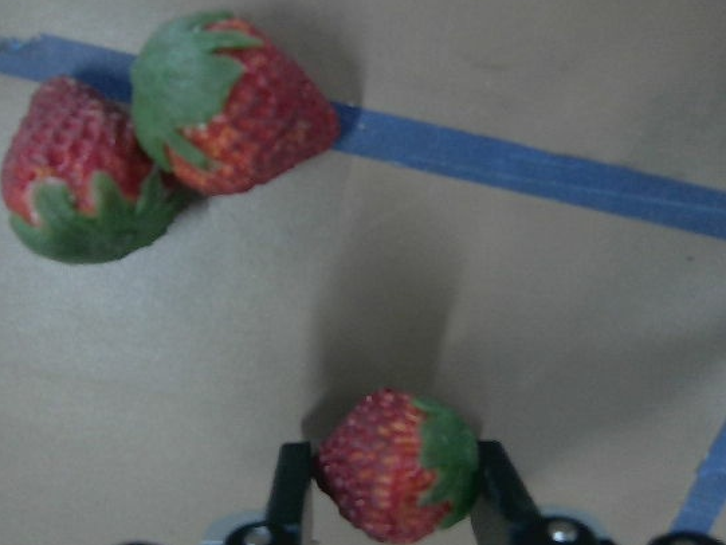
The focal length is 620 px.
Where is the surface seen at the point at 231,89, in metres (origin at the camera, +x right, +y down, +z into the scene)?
(-0.021, -0.029, 0.098)

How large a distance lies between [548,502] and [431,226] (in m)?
0.080

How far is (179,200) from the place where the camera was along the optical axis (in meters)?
0.126

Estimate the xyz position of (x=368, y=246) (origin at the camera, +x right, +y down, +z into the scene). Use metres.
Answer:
(0.001, -0.006, 0.137)

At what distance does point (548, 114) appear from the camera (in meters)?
0.126

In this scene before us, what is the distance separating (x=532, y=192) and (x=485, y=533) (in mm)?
77

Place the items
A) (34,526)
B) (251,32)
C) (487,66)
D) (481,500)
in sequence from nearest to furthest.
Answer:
(251,32)
(487,66)
(481,500)
(34,526)

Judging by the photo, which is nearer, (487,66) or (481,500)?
(487,66)

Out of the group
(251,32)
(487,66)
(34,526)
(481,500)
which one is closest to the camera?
(251,32)

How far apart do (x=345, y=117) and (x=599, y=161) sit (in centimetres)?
5.3

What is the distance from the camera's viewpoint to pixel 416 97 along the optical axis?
0.126m

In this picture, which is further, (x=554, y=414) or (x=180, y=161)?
(x=554, y=414)

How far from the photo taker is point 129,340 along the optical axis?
147mm

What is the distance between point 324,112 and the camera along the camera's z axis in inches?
4.52

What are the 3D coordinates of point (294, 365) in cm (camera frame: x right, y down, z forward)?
(-1.6, 2.2, 14.9)

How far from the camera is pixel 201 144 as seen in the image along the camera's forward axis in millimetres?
101

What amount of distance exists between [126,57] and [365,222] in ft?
0.196

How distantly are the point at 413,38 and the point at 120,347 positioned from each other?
0.097 meters

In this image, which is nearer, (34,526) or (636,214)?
(636,214)

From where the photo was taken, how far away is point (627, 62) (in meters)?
0.122

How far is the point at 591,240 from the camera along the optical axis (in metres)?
0.136

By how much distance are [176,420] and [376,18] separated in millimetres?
105

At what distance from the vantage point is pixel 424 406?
0.142 metres
